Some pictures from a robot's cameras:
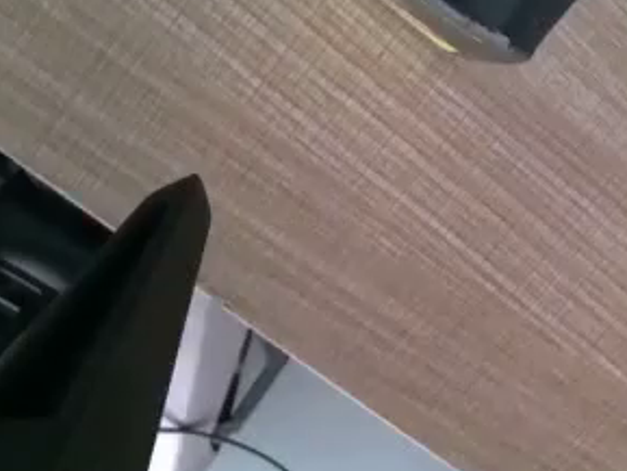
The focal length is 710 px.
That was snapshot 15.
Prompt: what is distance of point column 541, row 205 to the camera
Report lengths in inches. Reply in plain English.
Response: The camera is 8.6 inches from point column 541, row 205.

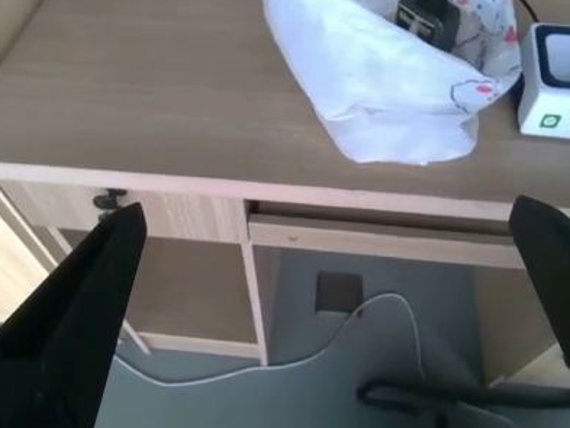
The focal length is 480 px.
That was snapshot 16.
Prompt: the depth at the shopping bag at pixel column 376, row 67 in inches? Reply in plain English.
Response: Roughly 16.5 inches.

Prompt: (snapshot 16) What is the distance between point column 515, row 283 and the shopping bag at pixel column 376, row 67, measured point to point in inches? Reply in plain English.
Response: Approximately 28.4 inches.

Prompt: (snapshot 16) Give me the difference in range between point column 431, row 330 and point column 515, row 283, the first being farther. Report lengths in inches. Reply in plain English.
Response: 6.5 inches, approximately.

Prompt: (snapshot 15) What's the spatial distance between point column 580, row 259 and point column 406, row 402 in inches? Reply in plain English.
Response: 3.0 inches or so.

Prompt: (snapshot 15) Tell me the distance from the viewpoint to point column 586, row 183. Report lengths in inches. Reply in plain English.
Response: About 8.5 inches.

